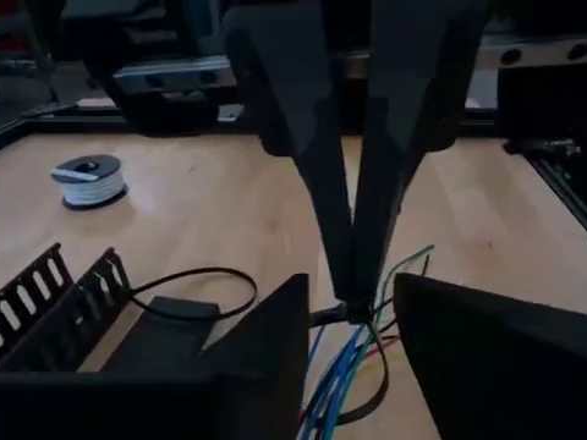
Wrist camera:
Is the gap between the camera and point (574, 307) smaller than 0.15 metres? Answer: No
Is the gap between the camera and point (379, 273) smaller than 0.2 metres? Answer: Yes
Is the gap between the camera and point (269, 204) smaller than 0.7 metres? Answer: Yes
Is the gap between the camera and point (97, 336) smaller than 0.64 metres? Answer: Yes
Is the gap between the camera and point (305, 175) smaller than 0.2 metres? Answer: Yes
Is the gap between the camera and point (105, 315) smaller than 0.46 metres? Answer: Yes
